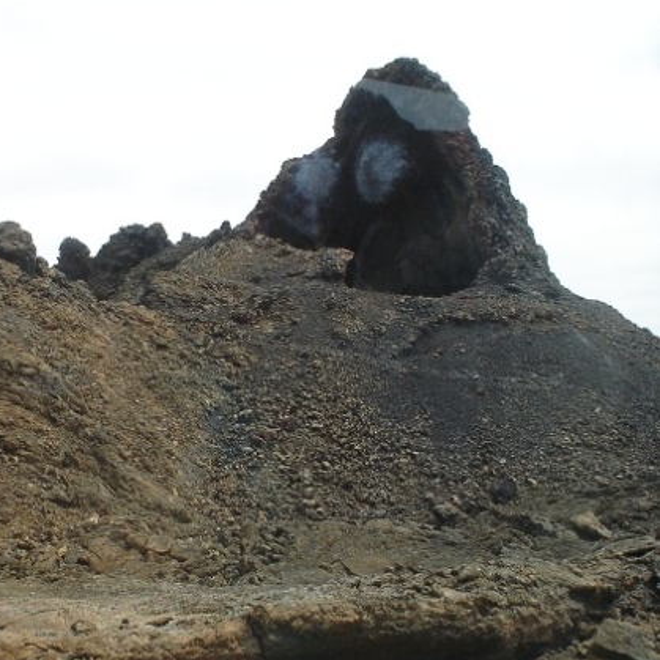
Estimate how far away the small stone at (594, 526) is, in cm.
985.5
